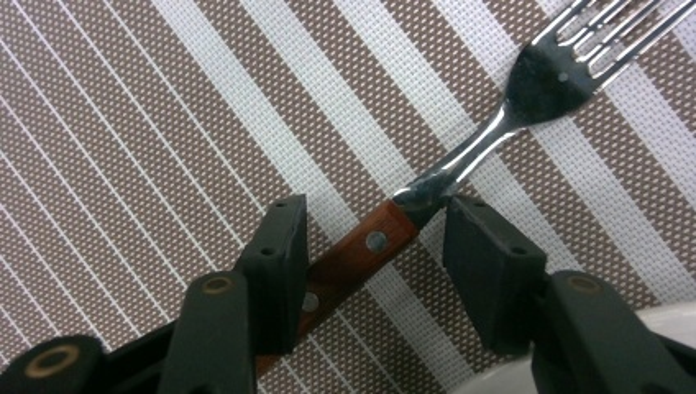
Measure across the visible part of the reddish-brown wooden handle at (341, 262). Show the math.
True size ≈ 1.3 cm
Edges: (329, 249), (361, 285)
Apparent size = √((361 − 329)² + (285 − 249)²) = 48 px
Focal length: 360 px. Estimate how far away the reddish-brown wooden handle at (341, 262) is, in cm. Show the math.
Distance = focal length × true size / apparent size = 360 × 1.3 / 48 = 9.8 cm
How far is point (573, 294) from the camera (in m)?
0.061
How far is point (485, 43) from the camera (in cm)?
11.0
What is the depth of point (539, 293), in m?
0.068
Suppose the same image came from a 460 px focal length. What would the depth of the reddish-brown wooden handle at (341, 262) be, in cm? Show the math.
Distance = focal length × true size / apparent size = 460 × 1.3 / 48 = 12.5 cm
